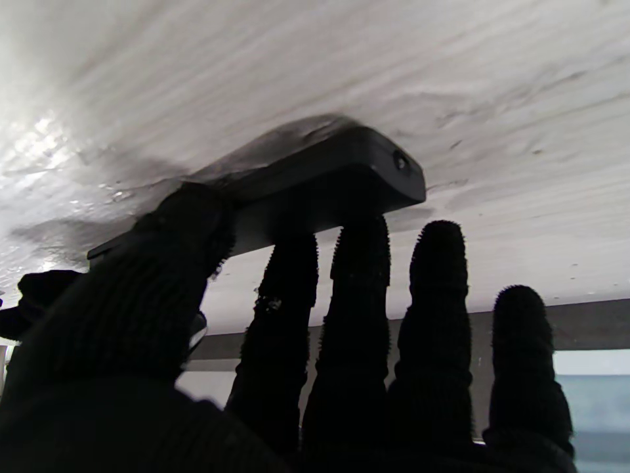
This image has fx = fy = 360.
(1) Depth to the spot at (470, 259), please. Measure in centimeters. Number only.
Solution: 19.7
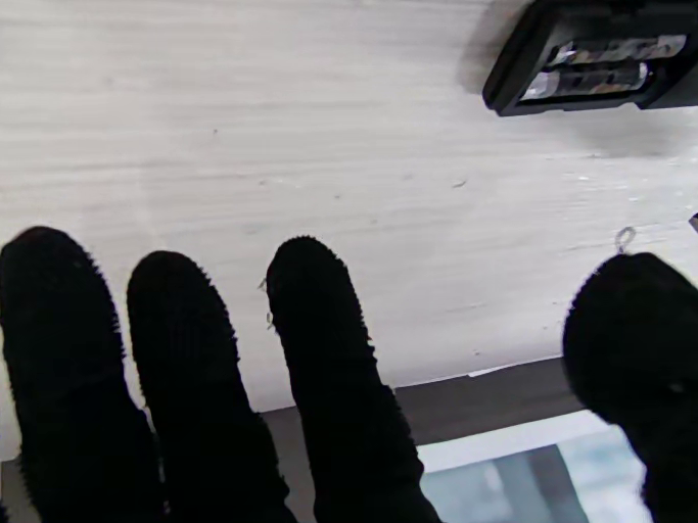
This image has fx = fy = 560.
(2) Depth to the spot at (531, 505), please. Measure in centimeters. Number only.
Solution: 56.4
